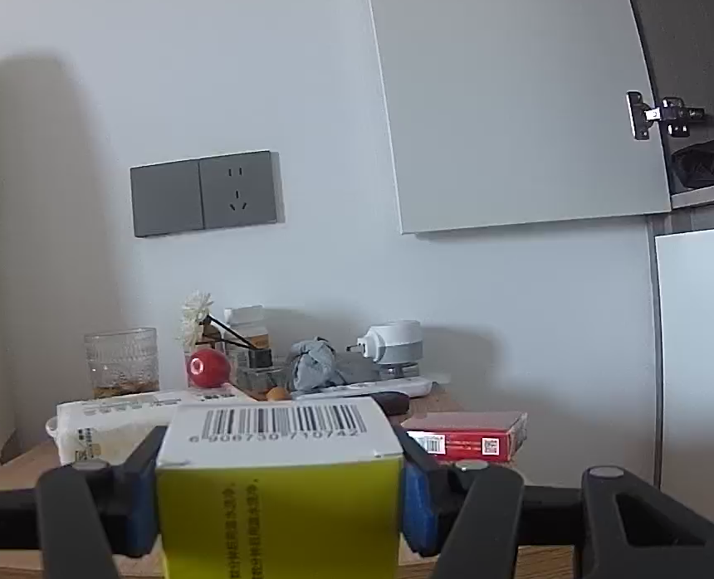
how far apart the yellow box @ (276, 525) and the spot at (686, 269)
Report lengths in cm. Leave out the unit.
69.6

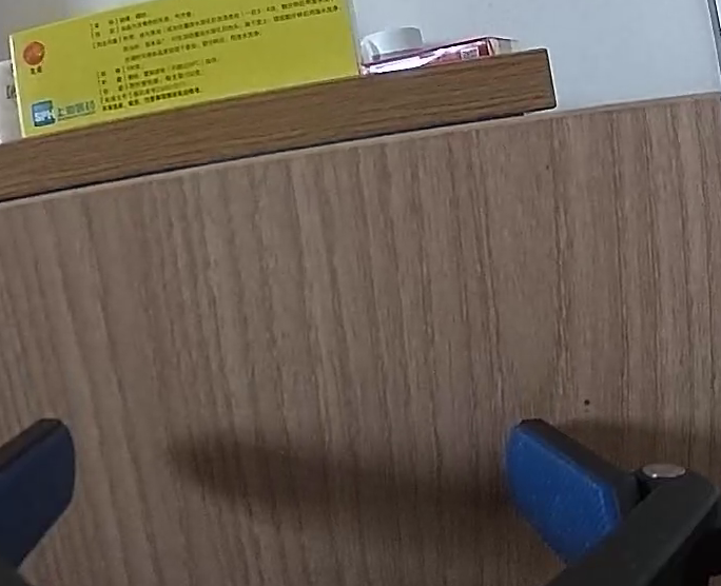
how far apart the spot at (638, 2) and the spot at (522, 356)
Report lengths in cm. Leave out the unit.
73.1

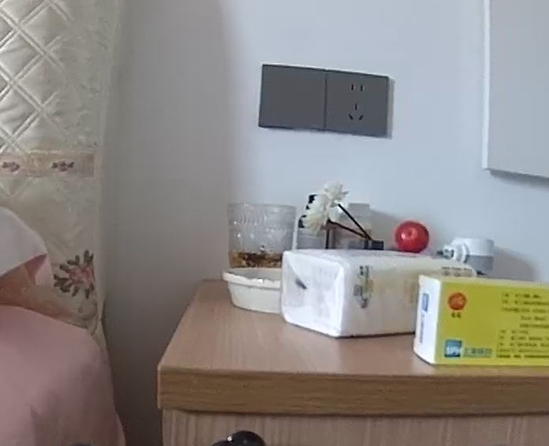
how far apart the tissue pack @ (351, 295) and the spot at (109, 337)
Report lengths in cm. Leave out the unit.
44.8

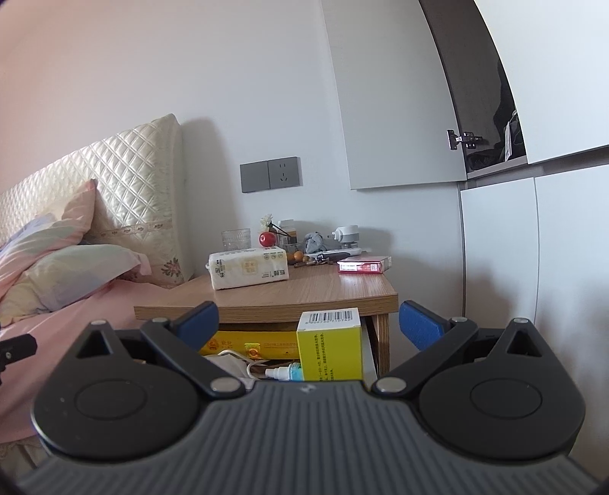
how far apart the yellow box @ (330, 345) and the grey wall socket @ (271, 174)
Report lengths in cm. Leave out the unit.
66.6

